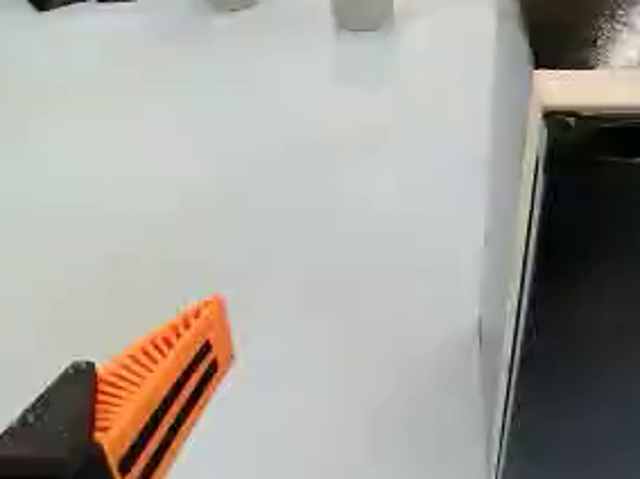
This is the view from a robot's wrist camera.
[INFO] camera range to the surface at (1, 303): 143 cm
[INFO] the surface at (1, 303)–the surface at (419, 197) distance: 99 cm
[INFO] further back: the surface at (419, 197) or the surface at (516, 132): the surface at (419, 197)
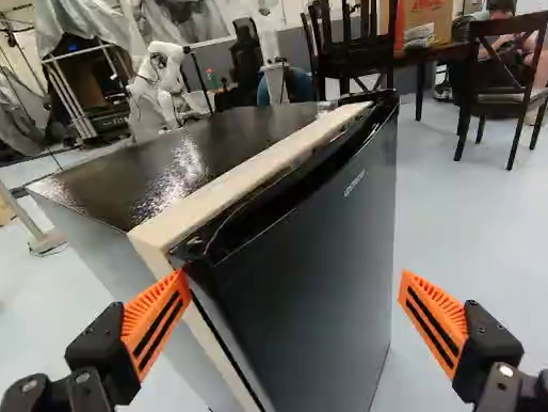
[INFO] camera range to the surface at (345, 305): 38 cm
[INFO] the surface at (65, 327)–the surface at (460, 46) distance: 295 cm
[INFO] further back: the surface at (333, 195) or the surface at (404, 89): the surface at (404, 89)
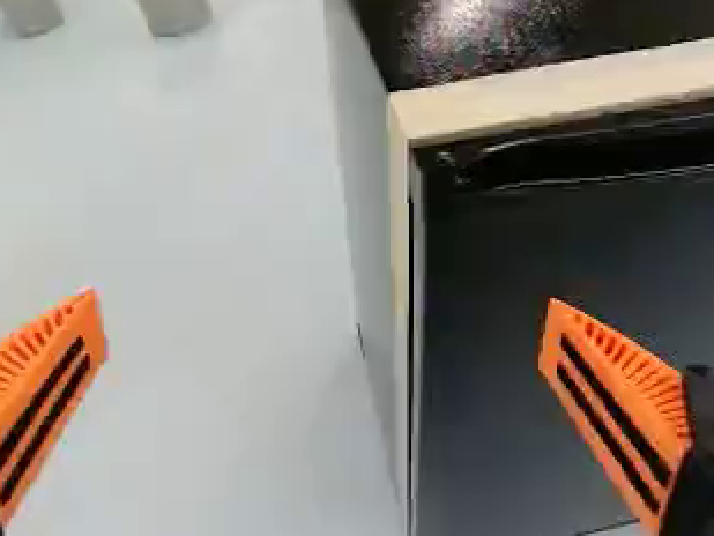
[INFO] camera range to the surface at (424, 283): 37 cm
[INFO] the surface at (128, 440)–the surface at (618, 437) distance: 104 cm
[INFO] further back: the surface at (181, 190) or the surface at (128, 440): the surface at (181, 190)
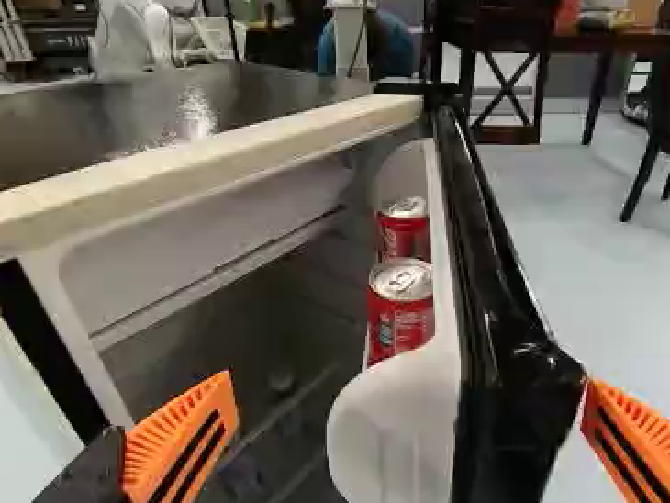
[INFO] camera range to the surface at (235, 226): 47 cm
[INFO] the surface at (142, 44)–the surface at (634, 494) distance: 318 cm
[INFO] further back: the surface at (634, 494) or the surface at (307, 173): the surface at (307, 173)
